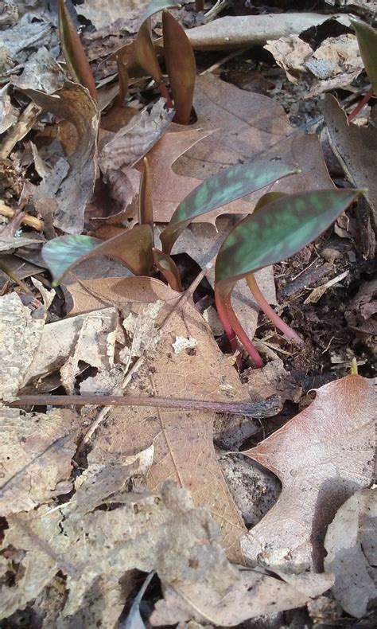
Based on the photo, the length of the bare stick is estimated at 10.2 centimeters.
